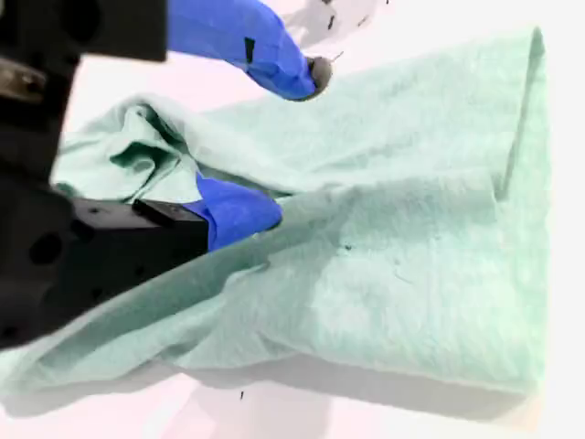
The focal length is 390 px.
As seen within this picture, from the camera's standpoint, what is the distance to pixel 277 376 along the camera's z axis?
0.148m

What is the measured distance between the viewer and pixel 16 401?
0.201 m

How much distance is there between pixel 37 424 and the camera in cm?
18.5
